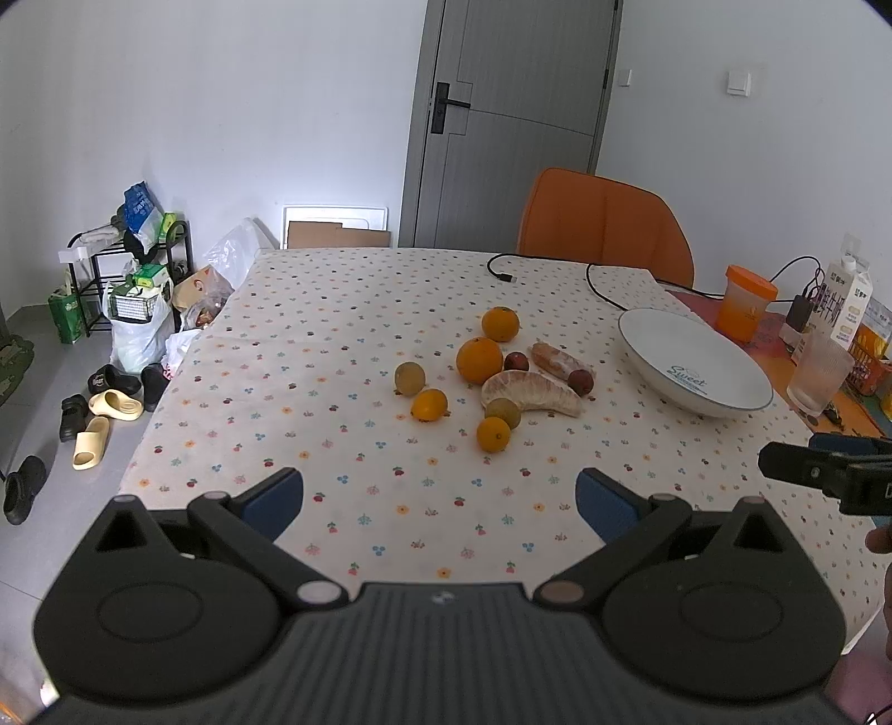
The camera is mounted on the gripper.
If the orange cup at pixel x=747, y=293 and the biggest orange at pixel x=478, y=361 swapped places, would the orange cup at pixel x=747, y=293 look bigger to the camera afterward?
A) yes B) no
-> A) yes
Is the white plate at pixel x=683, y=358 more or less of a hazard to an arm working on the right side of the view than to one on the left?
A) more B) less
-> A) more
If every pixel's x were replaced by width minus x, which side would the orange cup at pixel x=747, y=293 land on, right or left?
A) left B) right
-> A) left
